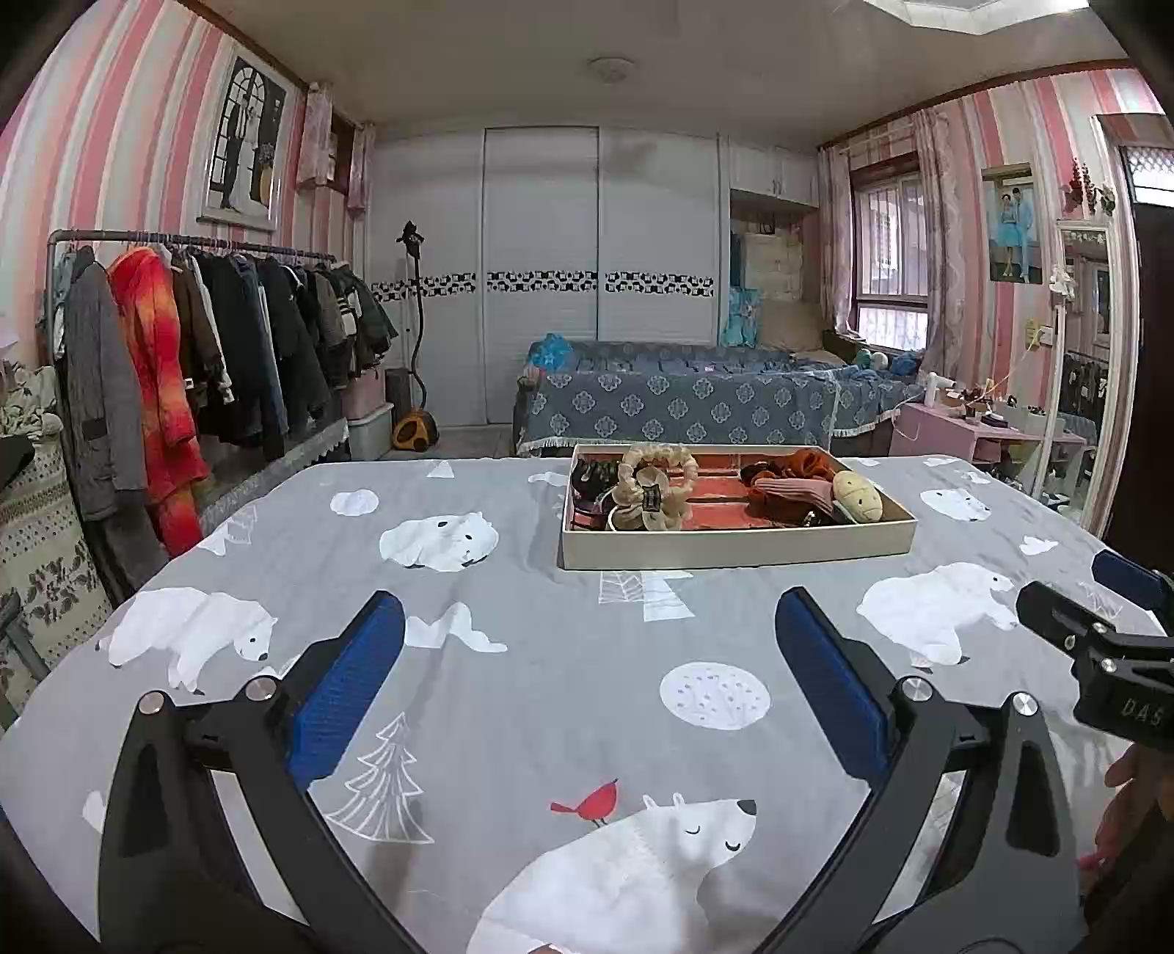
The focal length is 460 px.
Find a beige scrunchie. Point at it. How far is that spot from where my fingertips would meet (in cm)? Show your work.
Where the fingertips would meet: at (585, 586), depth ≈ 13.1 cm
Beige scrunchie: at (629, 494), depth ≈ 38.0 cm
Forward = object depth - fingertip depth = 38.0 - 13.1 = 24.9 cm
Right of the fingertips ≈ 3.7 cm
Down from the fingertips ≈ -1.2 cm
Total distance = √(forward² + right² + down²) = √(24.9² + 3.7² + (-1.2)²) = 25.2 cm
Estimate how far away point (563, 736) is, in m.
0.201
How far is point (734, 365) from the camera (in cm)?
320.6
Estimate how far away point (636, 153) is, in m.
3.055
